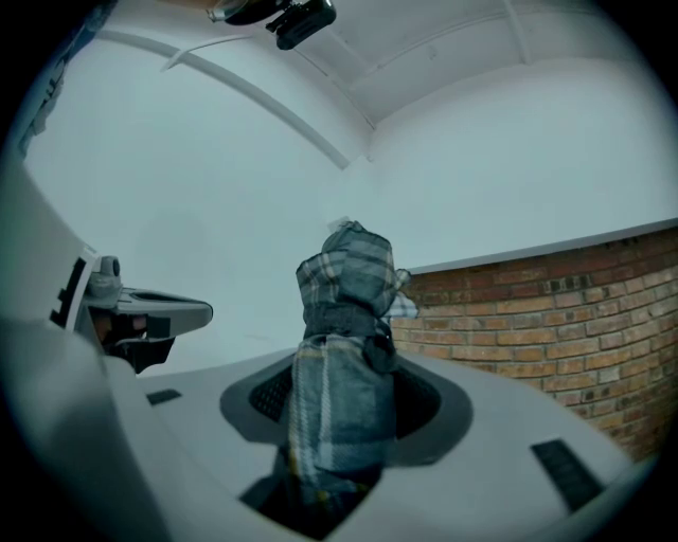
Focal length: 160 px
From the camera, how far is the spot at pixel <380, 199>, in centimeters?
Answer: Close to 90.0 cm.
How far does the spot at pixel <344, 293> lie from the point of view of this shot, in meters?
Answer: I'd estimate 0.096 m.
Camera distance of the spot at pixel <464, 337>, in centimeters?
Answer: About 52.5 cm.
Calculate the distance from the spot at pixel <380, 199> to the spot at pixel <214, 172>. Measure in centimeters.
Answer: Straight line: 84.3 cm.
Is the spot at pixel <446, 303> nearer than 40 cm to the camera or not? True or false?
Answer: false
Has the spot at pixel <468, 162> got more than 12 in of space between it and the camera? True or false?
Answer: true
